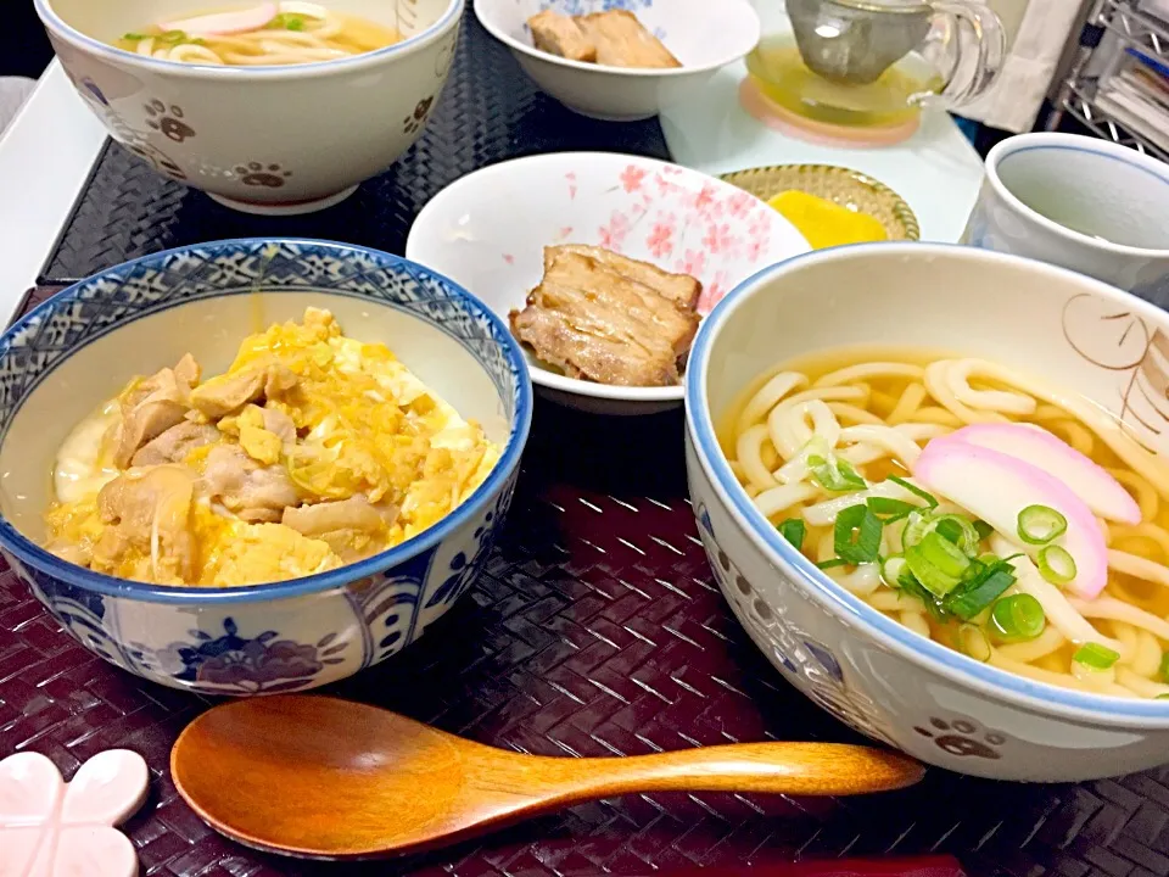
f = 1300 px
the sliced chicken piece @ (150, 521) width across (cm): 3
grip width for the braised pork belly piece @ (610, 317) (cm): 6
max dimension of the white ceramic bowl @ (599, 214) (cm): 15
